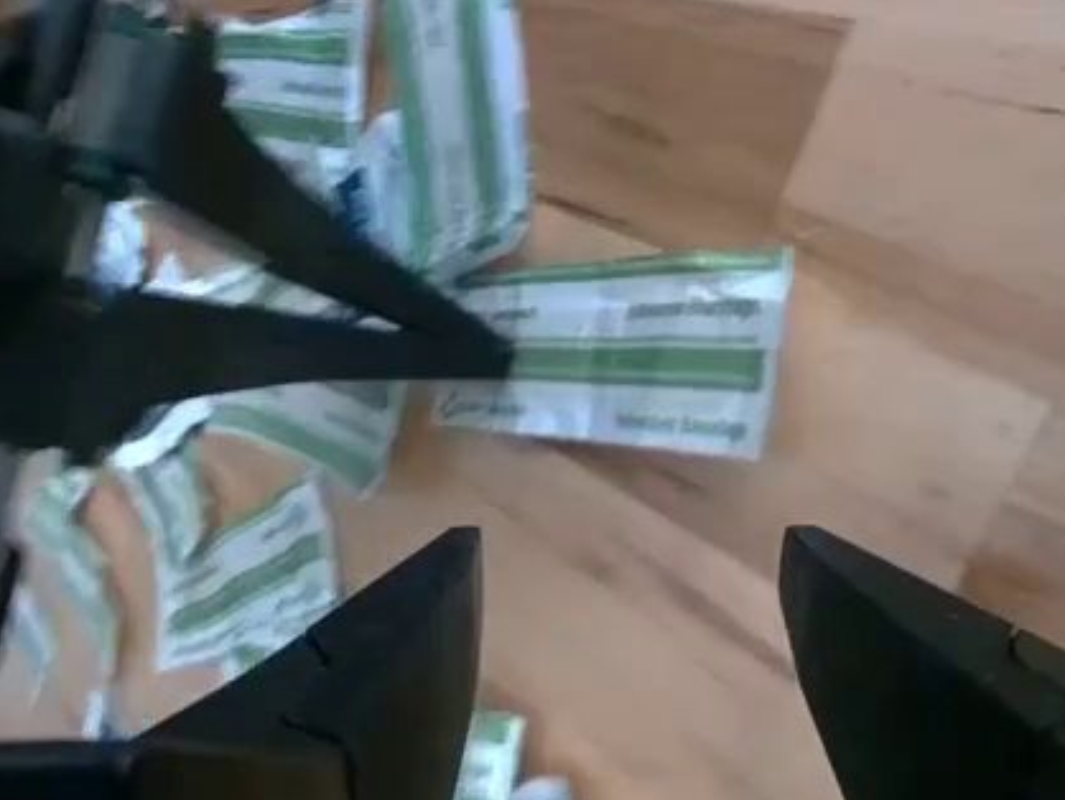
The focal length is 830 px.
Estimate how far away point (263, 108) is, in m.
0.226
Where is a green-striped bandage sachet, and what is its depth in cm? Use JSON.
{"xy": [452, 36], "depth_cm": 18.5}
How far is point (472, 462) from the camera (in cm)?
18.1
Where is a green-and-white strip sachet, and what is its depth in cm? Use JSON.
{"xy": [643, 335], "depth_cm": 15.2}
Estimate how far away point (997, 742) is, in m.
0.062
